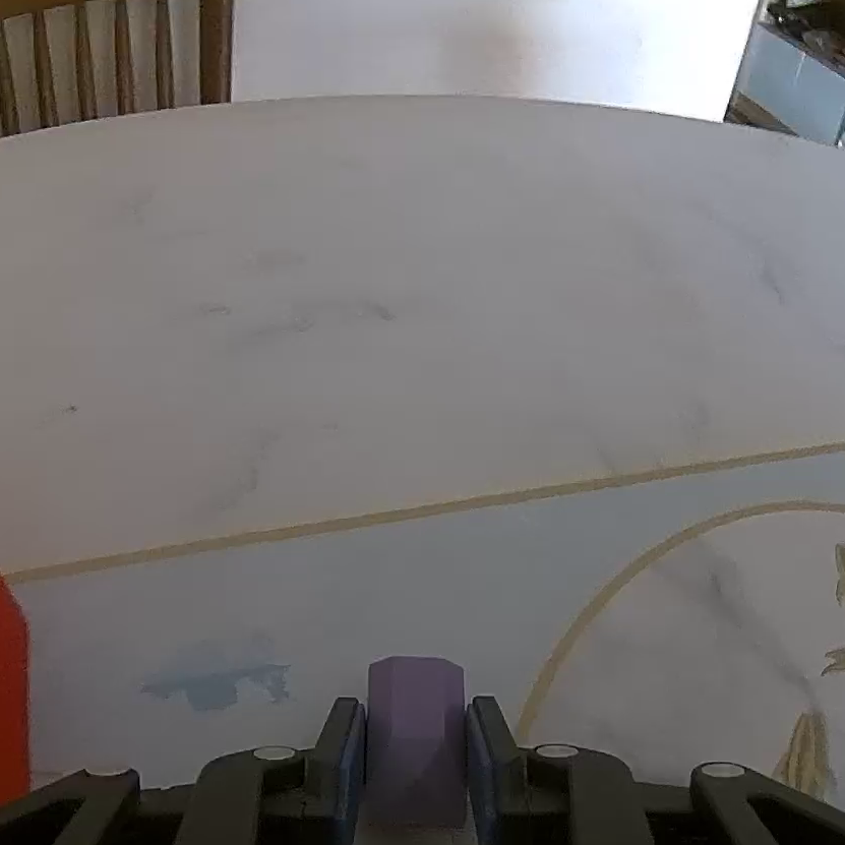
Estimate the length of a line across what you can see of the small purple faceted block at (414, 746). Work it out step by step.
Actual size ≈ 3.5 cm
Edges: (414, 656), (414, 828)
Size in pixels = 828 - 656 = 172 px
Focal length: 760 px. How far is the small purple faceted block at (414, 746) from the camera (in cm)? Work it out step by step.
Distance from the camera = focal length * actual size / size in pixels = 760 * 3.5 / 172 = 15.5 cm
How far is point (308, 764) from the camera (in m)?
0.111
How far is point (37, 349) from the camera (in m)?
0.244
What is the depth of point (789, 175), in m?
0.400
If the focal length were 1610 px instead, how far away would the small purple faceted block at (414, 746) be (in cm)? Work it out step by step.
Distance from the camera = focal length * actual size / size in pixels = 1610 * 3.5 / 172 = 32.8 cm
